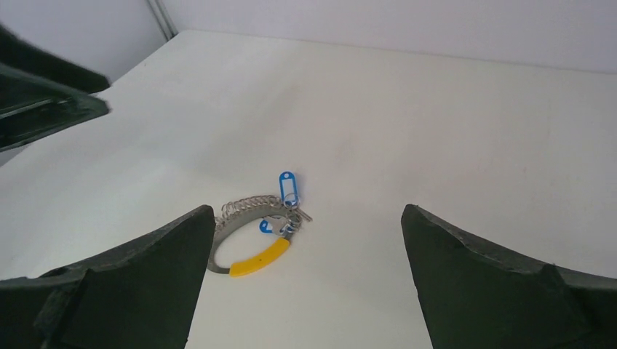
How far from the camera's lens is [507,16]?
1.716 ft

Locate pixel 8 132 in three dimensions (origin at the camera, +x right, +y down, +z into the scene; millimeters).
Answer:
(-229, -32, 234)

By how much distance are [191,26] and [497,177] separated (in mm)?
842

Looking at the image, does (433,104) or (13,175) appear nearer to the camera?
(433,104)

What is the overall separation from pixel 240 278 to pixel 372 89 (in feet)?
1.300

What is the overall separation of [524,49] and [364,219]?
0.441 metres

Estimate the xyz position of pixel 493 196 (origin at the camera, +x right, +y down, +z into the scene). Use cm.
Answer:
(23.1, 2.8, 39.5)

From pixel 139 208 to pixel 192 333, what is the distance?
222mm

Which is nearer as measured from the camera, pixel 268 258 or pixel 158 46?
pixel 268 258

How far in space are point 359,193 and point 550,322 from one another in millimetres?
371

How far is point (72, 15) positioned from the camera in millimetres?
692

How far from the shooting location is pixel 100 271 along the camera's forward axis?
0.071 metres

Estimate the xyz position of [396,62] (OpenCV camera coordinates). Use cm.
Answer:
(16.7, -22.1, 61.5)

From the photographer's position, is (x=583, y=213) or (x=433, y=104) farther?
(x=433, y=104)

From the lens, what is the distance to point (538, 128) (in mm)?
453

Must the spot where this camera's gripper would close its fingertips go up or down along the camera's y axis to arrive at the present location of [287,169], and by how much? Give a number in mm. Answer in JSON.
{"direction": "up", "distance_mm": 26}

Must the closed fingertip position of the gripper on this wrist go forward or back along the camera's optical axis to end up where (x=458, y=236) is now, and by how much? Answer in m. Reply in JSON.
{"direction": "back", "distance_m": 0.048}

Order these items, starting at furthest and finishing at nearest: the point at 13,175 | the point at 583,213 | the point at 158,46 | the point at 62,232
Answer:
the point at 158,46 → the point at 13,175 → the point at 62,232 → the point at 583,213

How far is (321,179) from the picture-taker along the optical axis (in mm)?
455

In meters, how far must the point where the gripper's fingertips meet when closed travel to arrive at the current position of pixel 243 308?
0.255

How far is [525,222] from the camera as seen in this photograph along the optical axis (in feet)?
1.200

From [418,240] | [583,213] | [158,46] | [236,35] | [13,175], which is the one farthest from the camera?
[158,46]

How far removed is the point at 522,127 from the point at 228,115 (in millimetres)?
488

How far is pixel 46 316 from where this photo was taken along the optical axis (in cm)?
5.4

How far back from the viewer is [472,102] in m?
0.509

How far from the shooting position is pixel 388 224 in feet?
1.287

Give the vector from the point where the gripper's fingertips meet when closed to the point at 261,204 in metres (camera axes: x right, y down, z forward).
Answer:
(-0.068, 0.025, 0.288)
